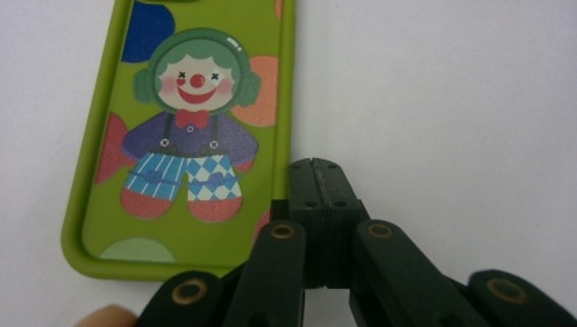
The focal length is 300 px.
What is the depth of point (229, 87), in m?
0.118
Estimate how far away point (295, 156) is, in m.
0.122
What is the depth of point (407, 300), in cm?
4.7
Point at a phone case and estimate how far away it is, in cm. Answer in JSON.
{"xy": [181, 175], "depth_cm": 10.1}
